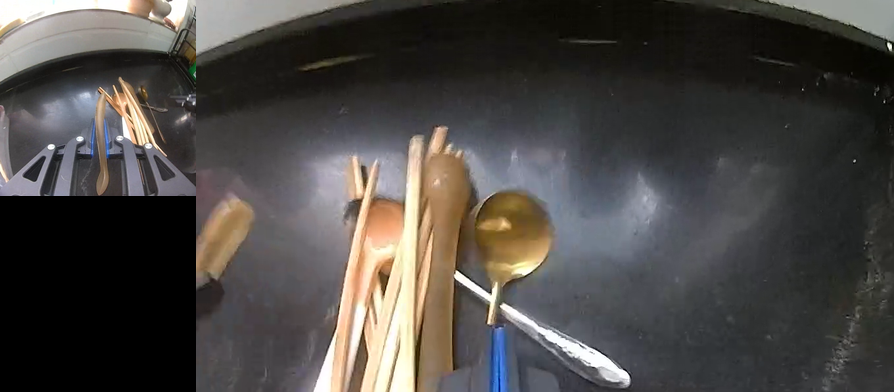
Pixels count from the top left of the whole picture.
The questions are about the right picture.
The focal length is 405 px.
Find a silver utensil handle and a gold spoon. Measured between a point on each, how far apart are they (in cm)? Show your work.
Silver utensil handle: pixel (562, 342), depth ≈ 18.3 cm
Gold spoon: pixel (514, 231), depth ≈ 20.2 cm
Offset in the image plane ≈ 5.7 cm
Depth offset = 20.2 − 18.3 = 1.9 cm
Straight-line distance = √(offset in the image plane² + depth offset²) = √(5.7² + 1.9²) = 6.0 cm
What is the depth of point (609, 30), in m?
0.23
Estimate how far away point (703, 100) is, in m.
0.22
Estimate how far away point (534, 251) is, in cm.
19.9
